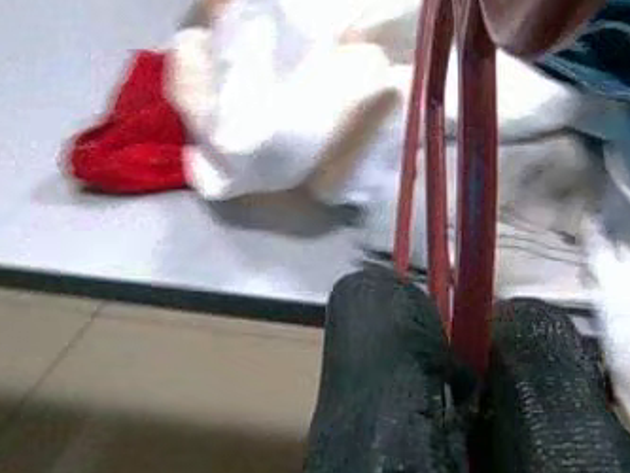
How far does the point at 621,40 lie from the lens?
339mm

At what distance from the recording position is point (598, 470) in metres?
0.06

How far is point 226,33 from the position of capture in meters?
0.48

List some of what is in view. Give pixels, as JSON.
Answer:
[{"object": "dark red hanger", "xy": [451, 91]}]

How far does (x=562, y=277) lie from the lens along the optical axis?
0.34 m

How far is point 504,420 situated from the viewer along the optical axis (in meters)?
0.07

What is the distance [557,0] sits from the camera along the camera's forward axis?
5.9cm

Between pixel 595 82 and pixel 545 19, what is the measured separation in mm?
298

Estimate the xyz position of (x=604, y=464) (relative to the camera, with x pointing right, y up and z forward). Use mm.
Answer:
(24, -19, 60)

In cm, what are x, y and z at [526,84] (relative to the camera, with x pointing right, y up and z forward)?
(10.1, 7.2, 35.7)

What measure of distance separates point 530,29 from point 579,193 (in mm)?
317

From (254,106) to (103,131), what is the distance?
11.7 centimetres

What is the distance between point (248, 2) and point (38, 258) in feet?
0.67

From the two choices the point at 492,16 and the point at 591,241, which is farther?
the point at 591,241

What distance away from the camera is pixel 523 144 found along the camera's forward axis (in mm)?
365

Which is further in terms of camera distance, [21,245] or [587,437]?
[21,245]

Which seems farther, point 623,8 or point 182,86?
point 182,86

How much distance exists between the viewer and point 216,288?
1.244ft
